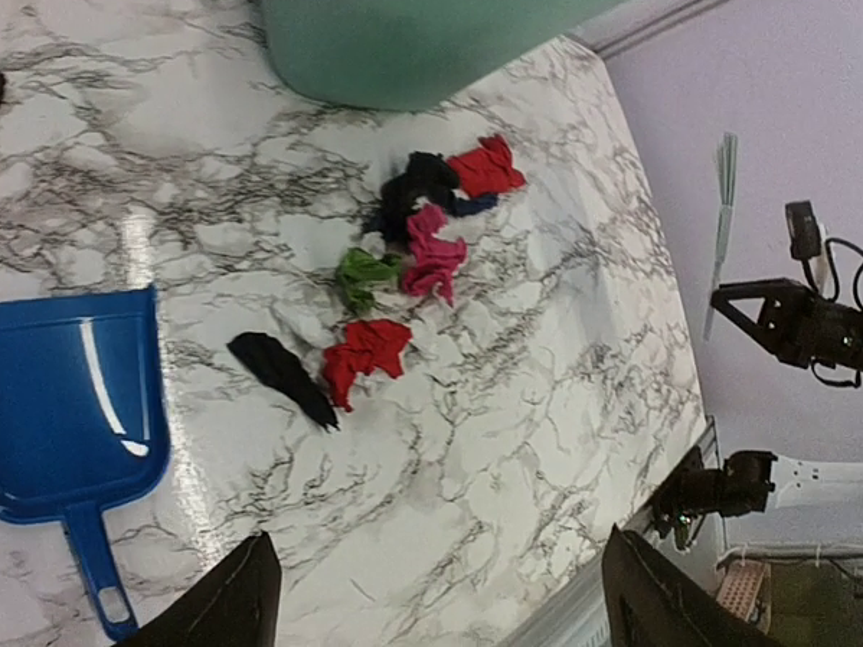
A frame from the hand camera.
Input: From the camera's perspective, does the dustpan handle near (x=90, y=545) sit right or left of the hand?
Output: left
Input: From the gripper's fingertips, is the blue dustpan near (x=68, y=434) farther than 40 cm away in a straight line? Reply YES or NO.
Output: NO
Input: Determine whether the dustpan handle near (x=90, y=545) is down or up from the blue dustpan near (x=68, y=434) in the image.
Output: down
